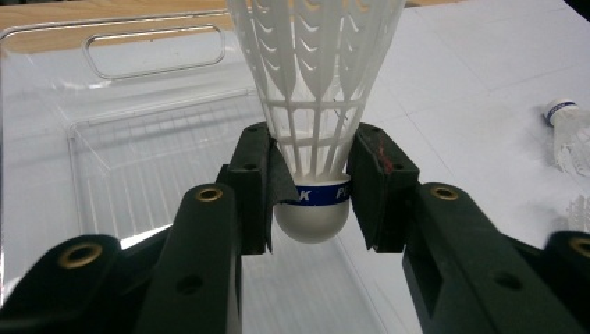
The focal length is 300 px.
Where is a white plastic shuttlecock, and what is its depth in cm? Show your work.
Position in the image: (568, 118)
Opposite edges: (567, 99), (567, 170)
Size in the image = 170 − 99 = 71 px
True size ≈ 7.2 cm
Distance from the camera = focal length × true size ÷ size in the image = 300 × 7.2 ÷ 71 = 30.4 cm
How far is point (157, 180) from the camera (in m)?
0.210
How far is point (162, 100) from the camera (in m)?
0.246
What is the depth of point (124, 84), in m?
0.248
